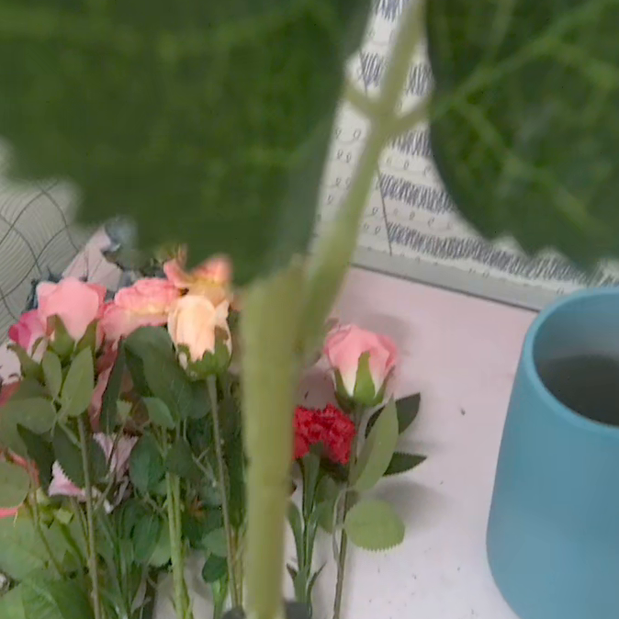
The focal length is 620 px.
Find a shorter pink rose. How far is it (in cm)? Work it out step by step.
Position in the image: (364, 354)
Opposite edges: (324, 352), (390, 375)
Size in the image = sqrt((390 - 324)^2 + (375 - 352)^2) = 70 px
Actual size: about 5.5 cm
Distance from the camera = focal length * actual size / size in the image = 620 * 5.5 / 70 = 48.7 cm
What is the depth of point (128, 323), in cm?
47.5
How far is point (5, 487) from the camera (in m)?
0.459
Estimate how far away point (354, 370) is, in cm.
48.0
